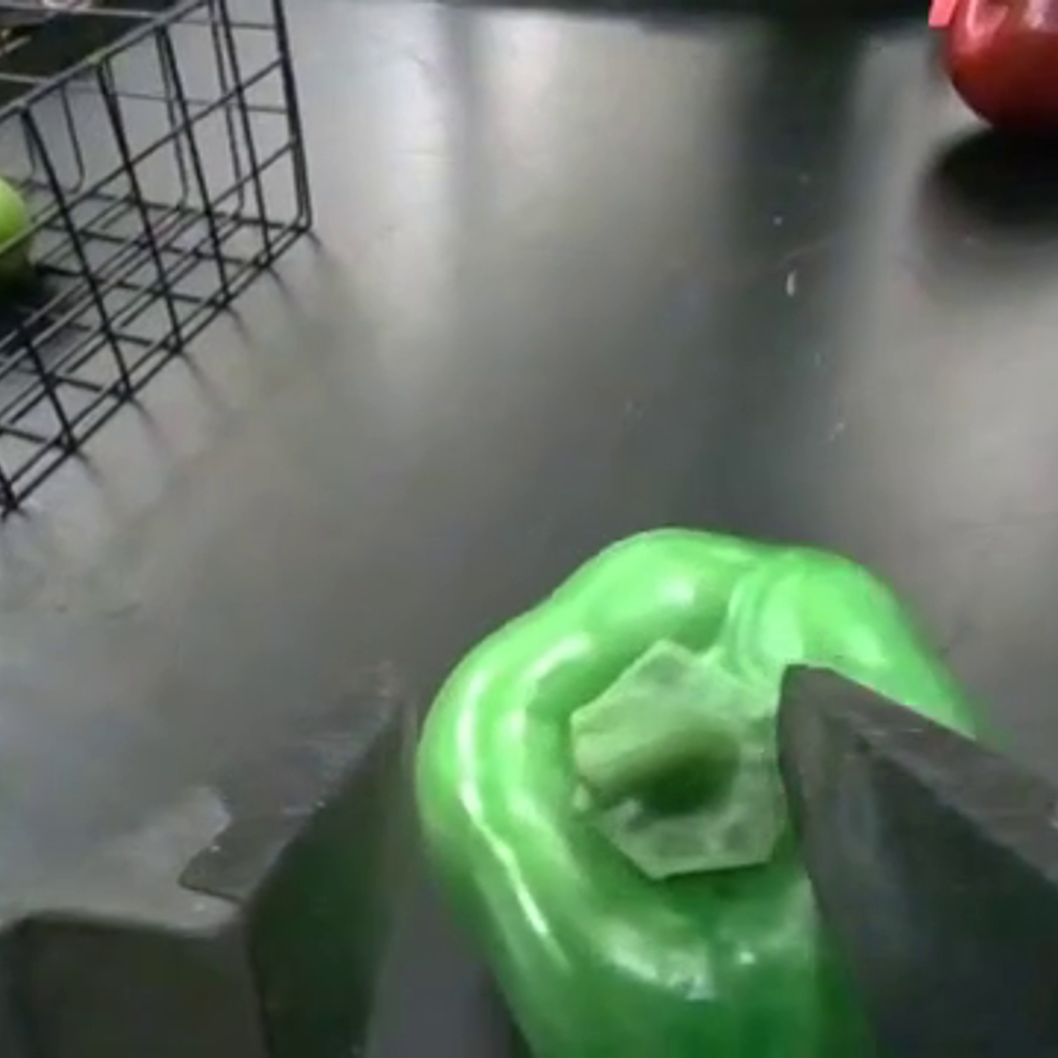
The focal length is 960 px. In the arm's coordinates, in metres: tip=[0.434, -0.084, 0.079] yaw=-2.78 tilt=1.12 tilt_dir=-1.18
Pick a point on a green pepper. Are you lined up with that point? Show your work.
Green pepper: at (653, 968)
Where the gripper would land if lowered straight down: (601, 742)
Offset right in the picture ~ 0.004 m
Offset up in the picture ~ -0.025 m
Picture right, in the arm's axes = (cos(yaw), sin(yaw)) = (cos(-2.78), sin(-2.78)) = (-0.935, -0.354)
Picture up, in the arm's axes = (-sin(yaw), cos(yaw)) = (0.354, -0.935)
Move = offset right * picture right + offset up * picture up = 0.004 * (-0.935, -0.354) + (-0.025) * (0.354, -0.935) = (-0.013, 0.022) m
Target = tip + move = (0.434, -0.084) + (-0.013, 0.022) = (0.421, -0.062) m
Length of the move = sqrt((-0.013)**2 + 0.022**2) = 0.026 m
Lined up (within 0.02 m)? 0.026 >= 0.02, so no
